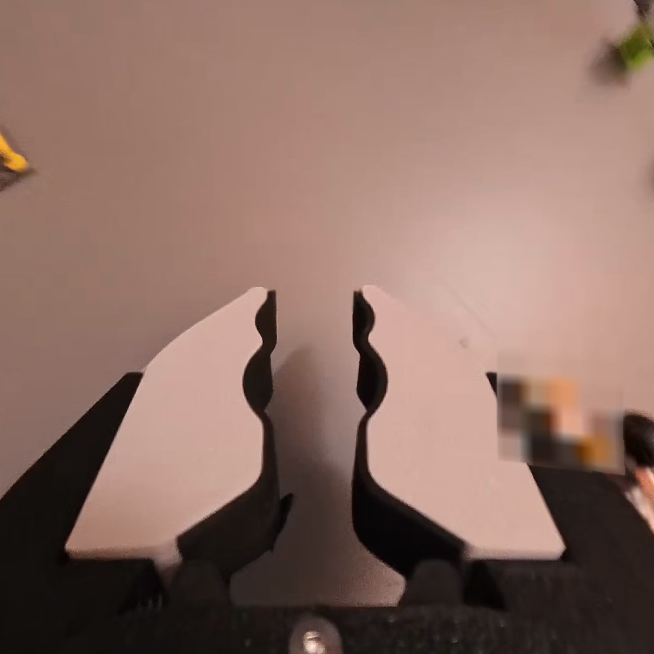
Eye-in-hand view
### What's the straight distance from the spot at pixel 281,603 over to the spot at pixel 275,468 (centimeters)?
11.5 centimeters

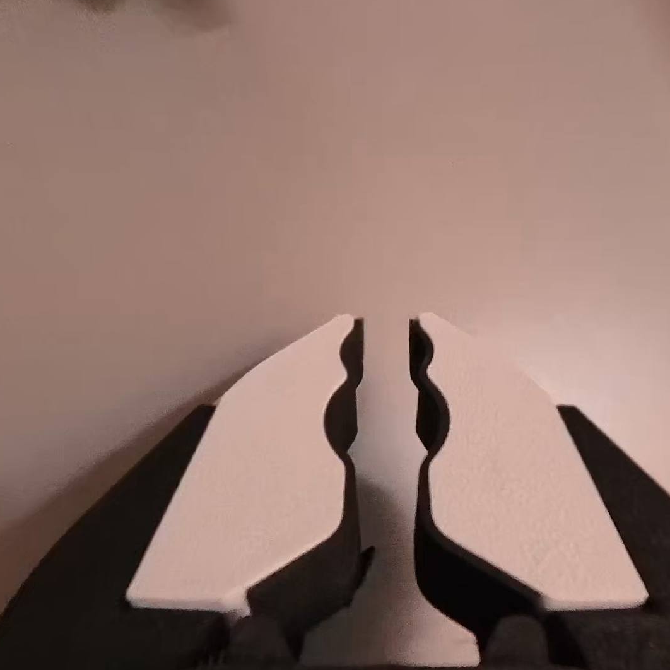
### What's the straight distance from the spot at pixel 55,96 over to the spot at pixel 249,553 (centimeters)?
18.0 centimeters

